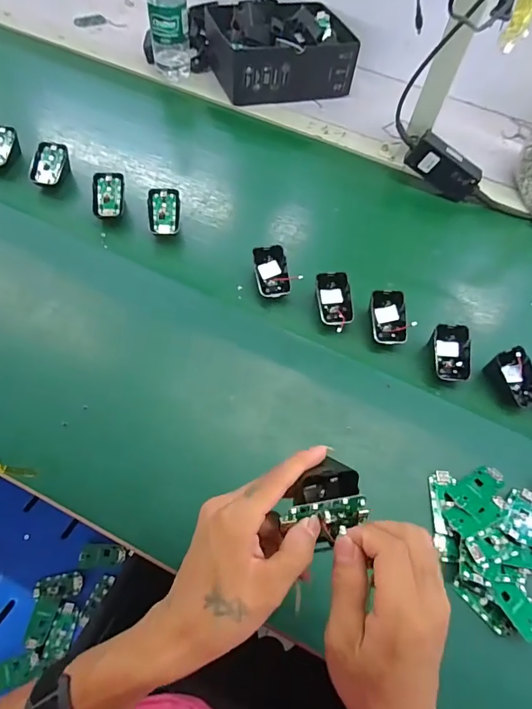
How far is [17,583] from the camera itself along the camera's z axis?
0.580m

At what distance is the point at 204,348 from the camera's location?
524 millimetres

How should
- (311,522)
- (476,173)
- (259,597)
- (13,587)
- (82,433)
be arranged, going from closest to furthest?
(259,597)
(311,522)
(82,433)
(13,587)
(476,173)

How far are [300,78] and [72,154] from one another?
0.427 metres

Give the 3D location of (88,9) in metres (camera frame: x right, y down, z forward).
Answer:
(-0.397, -0.770, 0.954)

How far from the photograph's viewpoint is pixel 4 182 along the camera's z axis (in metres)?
0.656

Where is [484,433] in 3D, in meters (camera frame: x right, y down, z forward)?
(0.255, 0.093, 0.498)

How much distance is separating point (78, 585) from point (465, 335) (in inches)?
23.95

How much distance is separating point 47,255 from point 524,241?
75.8 centimetres

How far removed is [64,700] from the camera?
0.261 m

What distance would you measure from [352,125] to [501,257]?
1.177 feet

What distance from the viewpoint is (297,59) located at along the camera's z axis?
75.0cm

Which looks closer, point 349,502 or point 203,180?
point 349,502

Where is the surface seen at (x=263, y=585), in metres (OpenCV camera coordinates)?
(-0.002, 0.142, 0.258)

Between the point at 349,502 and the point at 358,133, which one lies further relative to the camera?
the point at 358,133

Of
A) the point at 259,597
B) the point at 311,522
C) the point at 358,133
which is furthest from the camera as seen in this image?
the point at 358,133

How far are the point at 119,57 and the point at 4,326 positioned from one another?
0.652 meters

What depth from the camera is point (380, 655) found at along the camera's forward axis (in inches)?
9.20

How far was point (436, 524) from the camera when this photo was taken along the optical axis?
439 millimetres

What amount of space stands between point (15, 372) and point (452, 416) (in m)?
0.517

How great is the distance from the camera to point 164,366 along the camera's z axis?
50.7 cm

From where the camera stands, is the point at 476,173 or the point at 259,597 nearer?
the point at 259,597

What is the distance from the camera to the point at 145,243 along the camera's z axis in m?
0.612
